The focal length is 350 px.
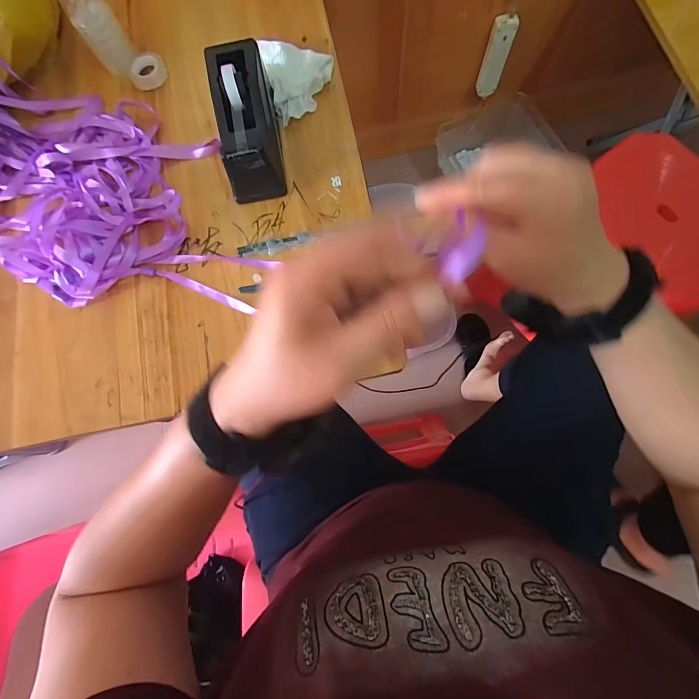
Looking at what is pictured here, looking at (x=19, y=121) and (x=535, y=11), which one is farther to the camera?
(x=535, y=11)

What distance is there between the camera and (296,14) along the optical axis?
1.527 feet

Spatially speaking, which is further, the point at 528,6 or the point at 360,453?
the point at 528,6

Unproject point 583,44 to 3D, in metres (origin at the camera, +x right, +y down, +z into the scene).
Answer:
(0.670, -0.873, 0.991)

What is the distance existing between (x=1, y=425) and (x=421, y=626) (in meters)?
0.440

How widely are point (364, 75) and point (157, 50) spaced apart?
0.714 m

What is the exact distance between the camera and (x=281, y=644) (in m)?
0.220

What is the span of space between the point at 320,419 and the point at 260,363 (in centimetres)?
34.6

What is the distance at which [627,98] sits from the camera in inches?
41.39

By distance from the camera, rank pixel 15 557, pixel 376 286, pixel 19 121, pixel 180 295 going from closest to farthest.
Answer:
pixel 376 286 < pixel 180 295 < pixel 19 121 < pixel 15 557

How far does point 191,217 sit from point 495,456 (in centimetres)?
61.4

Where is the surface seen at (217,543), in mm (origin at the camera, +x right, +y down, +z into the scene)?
(-279, 410, 734)

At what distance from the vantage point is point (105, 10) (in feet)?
1.332

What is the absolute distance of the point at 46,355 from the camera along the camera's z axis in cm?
37.7

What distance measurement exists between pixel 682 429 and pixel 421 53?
1063 mm

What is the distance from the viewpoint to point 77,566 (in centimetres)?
25.3

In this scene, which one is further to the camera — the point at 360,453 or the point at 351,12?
the point at 351,12

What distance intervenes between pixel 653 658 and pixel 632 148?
30.63 inches

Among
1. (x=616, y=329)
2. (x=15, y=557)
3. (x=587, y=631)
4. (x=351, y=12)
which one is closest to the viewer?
(x=587, y=631)

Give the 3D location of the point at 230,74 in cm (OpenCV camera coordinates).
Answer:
(-11.9, -27.5, 34.7)

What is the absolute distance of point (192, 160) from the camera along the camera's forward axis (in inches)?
16.47

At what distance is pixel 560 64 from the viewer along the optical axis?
3.423 ft

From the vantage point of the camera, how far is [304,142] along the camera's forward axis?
414mm
